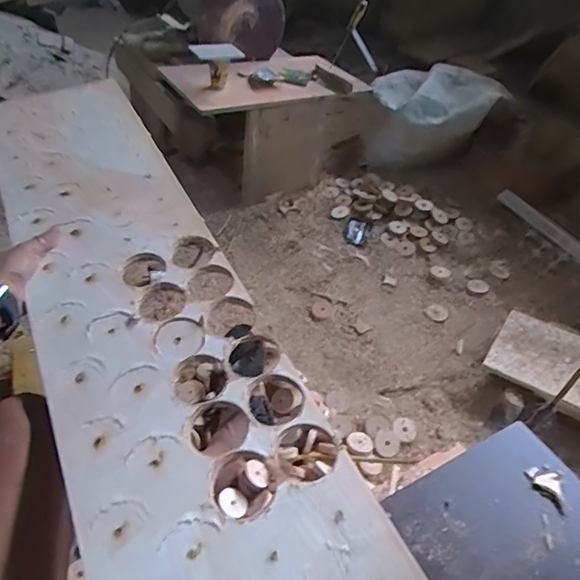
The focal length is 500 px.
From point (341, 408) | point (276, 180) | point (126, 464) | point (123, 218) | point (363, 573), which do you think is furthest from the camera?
point (276, 180)

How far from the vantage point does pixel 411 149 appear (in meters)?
1.70

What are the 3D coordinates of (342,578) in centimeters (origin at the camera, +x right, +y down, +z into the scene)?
(4.0, 21.9, 37.6)

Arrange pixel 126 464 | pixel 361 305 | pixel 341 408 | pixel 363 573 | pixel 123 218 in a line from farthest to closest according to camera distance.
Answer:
pixel 361 305, pixel 341 408, pixel 123 218, pixel 126 464, pixel 363 573

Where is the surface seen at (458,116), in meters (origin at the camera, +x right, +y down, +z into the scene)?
(0.562, -0.578, 1.661)

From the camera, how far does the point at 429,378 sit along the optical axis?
1.14 m

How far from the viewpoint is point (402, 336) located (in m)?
1.22

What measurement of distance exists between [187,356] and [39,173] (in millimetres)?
407

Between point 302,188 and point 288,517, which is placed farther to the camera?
point 302,188

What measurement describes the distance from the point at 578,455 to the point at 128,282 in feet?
3.15

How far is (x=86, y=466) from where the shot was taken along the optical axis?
1.431 feet

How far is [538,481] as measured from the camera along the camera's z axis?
0.48 meters

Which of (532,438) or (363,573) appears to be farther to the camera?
(532,438)

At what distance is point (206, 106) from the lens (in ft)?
4.62

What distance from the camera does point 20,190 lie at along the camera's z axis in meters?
0.68

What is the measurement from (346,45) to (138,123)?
1.85 meters

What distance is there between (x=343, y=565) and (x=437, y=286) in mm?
1077

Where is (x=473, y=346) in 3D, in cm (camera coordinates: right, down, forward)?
(45.2, 14.0, 122.6)

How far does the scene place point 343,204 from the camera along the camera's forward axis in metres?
1.59

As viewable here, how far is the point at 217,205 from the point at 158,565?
4.091 ft

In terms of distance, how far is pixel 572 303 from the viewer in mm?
1334

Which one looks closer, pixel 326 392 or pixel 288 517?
pixel 288 517

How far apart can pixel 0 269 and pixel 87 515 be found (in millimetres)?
312
